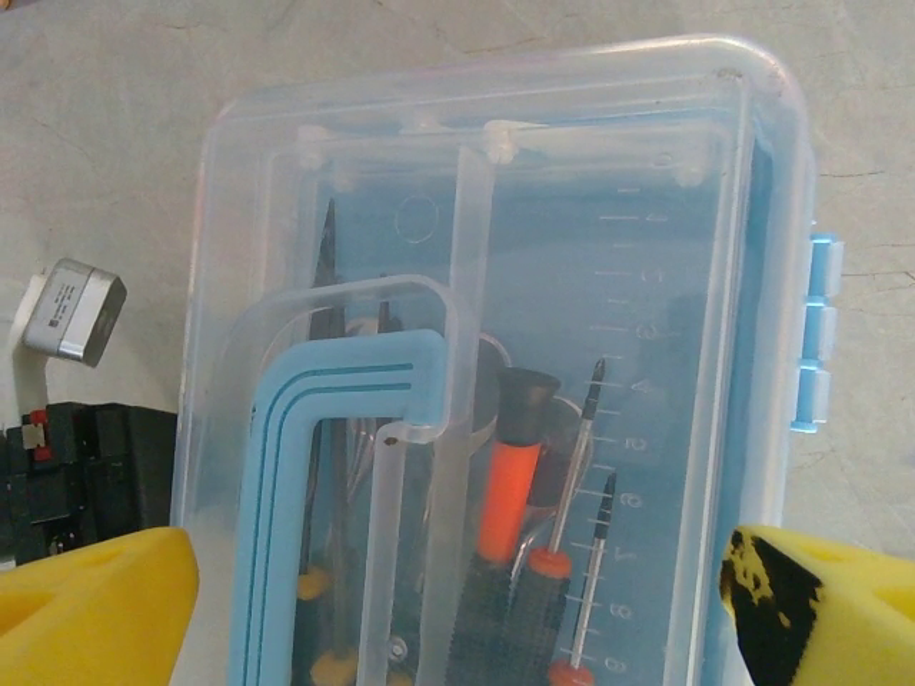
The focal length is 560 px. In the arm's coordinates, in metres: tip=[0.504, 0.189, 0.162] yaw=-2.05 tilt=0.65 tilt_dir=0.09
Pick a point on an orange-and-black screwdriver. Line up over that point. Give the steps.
Orange-and-black screwdriver: pixel (519, 635)
Going straight down, the gripper lands at: (593, 456)
Gap right in the image ≈ -0.005 m
Gap up in the image ≈ -0.033 m
Image right, in the arm's axes = (cos(yaw), sin(yaw)) = (cos(-2.05), sin(-2.05)) = (-0.461, -0.887)
Image up, in the arm's axes = (-sin(yaw), cos(yaw)) = (0.887, -0.461)
Move = gap right × image right + gap up × image up = -0.005 × (-0.461, -0.887) + (-0.033) × (0.887, -0.461) = (-0.027, 0.020) m
Goal = tip + move = (0.504, 0.189) + (-0.027, 0.020) = (0.477, 0.209) m
Distance to move = √((-0.027)² + 0.020²) = 0.034 m
Lined up to begin with (within 0.02 m)? 0.034 ≥ 0.02, so no
